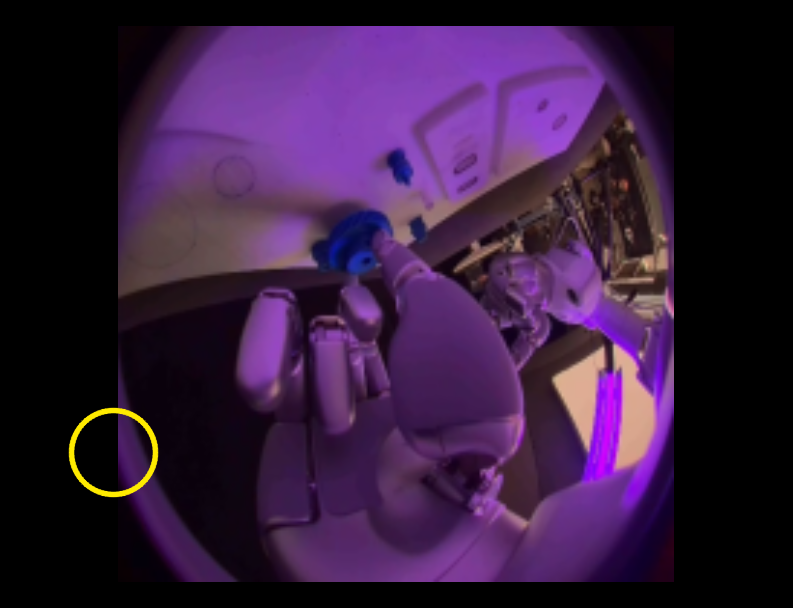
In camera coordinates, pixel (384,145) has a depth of 83 mm.
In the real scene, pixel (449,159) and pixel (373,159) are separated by 63 mm, point to point.
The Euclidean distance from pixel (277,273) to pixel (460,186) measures 236 mm.
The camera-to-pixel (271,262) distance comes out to 125 mm.
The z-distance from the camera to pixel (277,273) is 169 mm.
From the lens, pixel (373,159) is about 90 mm away.
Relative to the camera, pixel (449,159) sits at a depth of 105 mm.
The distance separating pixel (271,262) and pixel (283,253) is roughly 15 mm.
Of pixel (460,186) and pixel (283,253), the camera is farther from pixel (460,186).
